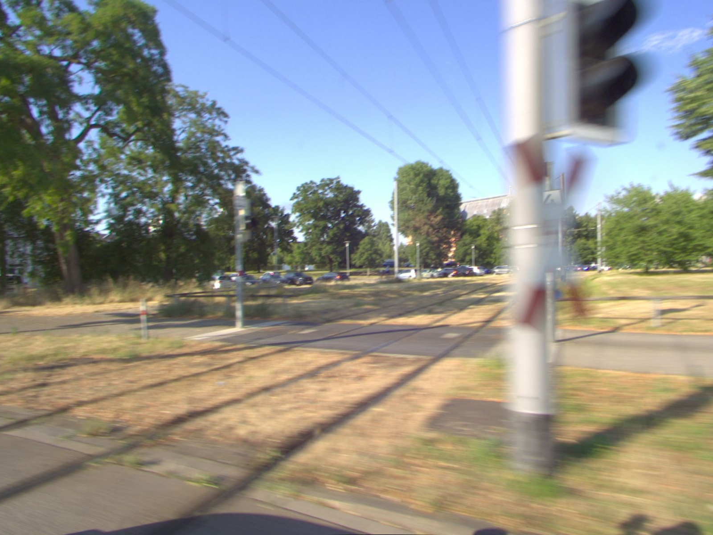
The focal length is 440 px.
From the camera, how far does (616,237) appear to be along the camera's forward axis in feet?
132

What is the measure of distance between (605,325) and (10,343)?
44.7ft

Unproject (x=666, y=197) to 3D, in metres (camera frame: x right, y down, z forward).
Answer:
(29.95, -6.52, 40.67)

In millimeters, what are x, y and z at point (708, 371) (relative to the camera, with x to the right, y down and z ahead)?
(4945, 1404, 5843)

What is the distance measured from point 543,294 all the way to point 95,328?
44.5 feet

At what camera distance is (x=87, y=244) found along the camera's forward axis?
2858 centimetres

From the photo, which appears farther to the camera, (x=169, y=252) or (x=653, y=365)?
(x=169, y=252)

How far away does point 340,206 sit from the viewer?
73.6 metres

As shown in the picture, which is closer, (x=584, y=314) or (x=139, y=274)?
(x=584, y=314)

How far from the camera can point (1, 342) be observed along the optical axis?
407 inches

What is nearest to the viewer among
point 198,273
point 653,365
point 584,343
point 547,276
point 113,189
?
point 547,276

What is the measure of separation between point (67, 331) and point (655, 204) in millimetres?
46666

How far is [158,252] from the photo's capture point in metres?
26.1

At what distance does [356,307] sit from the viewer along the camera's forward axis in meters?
17.7

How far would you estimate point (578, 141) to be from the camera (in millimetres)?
2788

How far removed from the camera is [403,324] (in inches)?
500

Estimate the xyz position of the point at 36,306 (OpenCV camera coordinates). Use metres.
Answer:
(-13.40, 1.59, 19.20)

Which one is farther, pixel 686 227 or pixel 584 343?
pixel 686 227

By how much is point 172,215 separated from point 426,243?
176 ft

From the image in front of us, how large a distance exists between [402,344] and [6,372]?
683 cm

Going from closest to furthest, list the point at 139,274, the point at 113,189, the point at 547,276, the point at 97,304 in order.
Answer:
the point at 547,276, the point at 97,304, the point at 113,189, the point at 139,274

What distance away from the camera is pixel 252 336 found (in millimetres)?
10954

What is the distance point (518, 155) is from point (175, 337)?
32.6 ft
